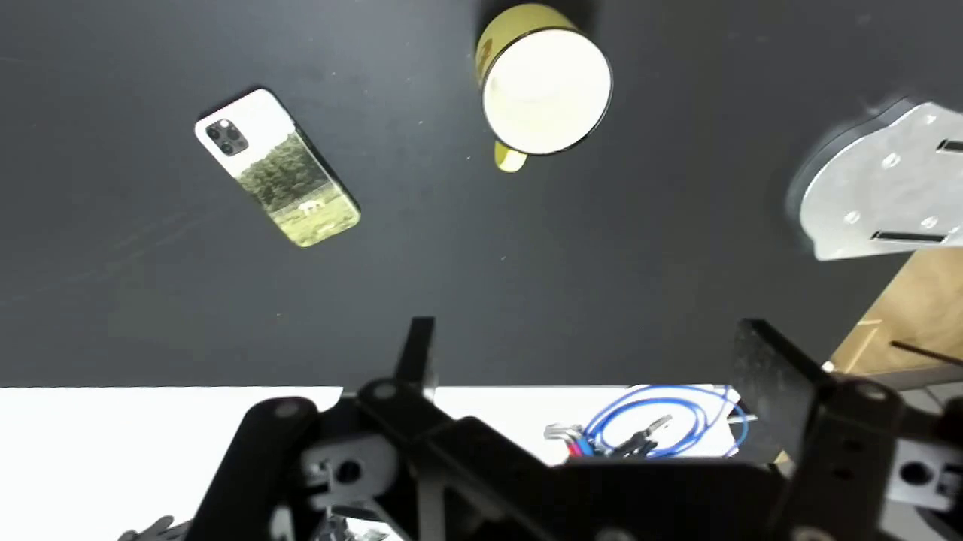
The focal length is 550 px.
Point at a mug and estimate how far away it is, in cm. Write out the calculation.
Position in the image: (543, 70)
Edge pixels: (482, 96), (609, 66)
Span in pixels = sqrt((609 - 482)**2 + (96 - 66)**2) = 130 px
Real span ~ 9.1 cm
Depth = focal length * real span / span in pixels = 550 * 9.1 / 130 = 38.5 cm
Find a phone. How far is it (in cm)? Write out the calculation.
Position in the image: (252, 137)
Edge pixels: (227, 105), (329, 236)
Span in pixels = sqrt((329 - 227)**2 + (236 - 105)**2) = 166 px
Real span ~ 14.6 cm
Depth = focal length * real span / span in pixels = 550 * 14.6 / 166 = 48.4 cm
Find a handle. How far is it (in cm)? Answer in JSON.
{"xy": [509, 158], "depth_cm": 44.4}
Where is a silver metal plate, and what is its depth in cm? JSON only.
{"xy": [877, 182], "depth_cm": 56.6}
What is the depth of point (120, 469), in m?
0.767
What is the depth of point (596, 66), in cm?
38.5
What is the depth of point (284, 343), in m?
0.645
